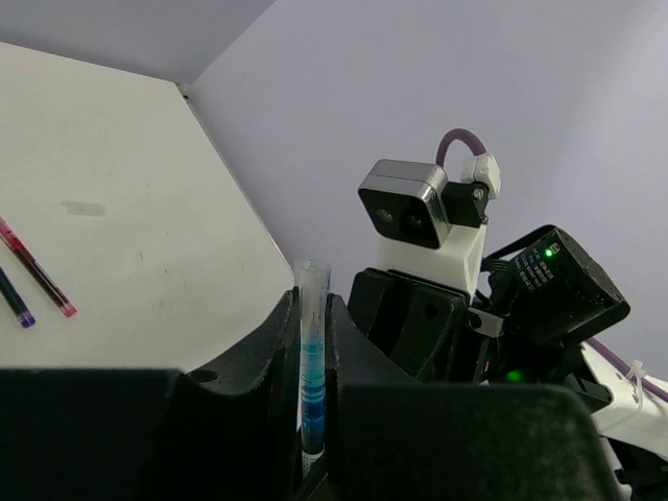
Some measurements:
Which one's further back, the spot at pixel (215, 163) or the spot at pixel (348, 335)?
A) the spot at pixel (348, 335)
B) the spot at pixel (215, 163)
B
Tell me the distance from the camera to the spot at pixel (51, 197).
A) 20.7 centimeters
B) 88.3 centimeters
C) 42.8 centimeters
C
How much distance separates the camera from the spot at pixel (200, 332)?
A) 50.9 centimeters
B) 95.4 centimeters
A
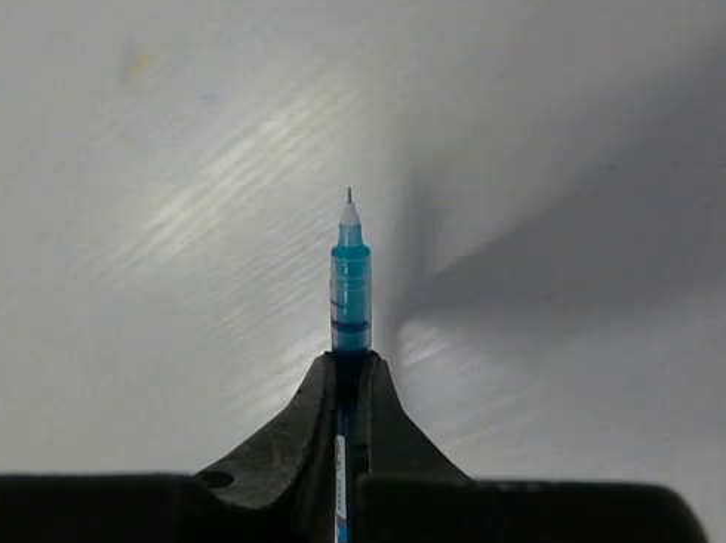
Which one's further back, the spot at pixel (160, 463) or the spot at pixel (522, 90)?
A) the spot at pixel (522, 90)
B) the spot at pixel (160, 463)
B
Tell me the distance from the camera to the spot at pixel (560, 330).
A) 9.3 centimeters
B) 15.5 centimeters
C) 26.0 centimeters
B
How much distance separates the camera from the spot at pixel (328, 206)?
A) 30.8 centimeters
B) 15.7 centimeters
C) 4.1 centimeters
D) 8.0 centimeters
B
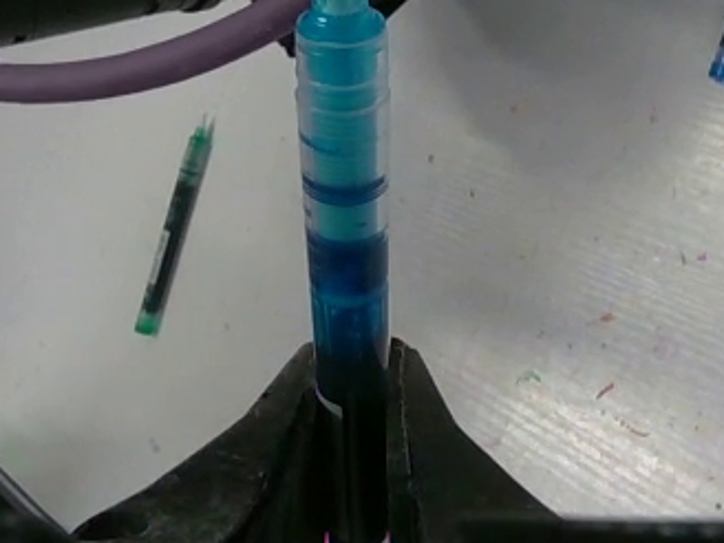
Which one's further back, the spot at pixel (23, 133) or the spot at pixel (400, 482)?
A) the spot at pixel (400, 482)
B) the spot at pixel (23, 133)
B
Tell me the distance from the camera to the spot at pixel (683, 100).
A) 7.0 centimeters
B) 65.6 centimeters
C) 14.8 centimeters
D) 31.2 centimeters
D
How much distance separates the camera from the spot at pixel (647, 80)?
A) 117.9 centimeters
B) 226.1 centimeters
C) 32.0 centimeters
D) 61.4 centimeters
C
